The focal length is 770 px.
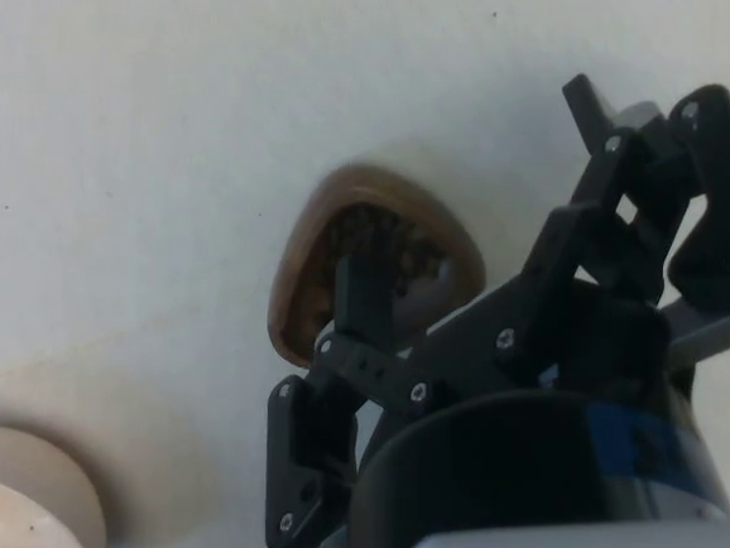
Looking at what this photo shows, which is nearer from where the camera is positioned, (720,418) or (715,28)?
(715,28)

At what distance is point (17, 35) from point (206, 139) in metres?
0.075

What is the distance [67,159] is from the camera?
0.305 meters

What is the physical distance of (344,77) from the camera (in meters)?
0.280

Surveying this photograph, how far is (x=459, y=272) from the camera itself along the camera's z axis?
295mm

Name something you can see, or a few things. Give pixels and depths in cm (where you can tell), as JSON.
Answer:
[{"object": "cream bowl", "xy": [24, 517]}, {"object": "white cloth", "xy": [157, 125], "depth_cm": 29.5}]

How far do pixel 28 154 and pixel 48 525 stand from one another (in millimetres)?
206

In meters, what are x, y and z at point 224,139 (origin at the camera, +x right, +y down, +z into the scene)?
(-0.054, -0.051, 0.295)

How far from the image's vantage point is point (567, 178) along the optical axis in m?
0.291

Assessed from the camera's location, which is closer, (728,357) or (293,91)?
(293,91)

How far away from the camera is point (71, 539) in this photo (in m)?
0.329

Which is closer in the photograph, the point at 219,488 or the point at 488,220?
the point at 488,220

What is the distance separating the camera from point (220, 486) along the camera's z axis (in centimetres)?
38.6

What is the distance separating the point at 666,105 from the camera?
0.275 m

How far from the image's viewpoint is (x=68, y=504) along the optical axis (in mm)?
339

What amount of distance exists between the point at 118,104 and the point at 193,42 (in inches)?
1.54

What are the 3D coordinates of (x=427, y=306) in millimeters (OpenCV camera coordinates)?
(26, 13, 313)

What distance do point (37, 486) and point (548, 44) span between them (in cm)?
27.1
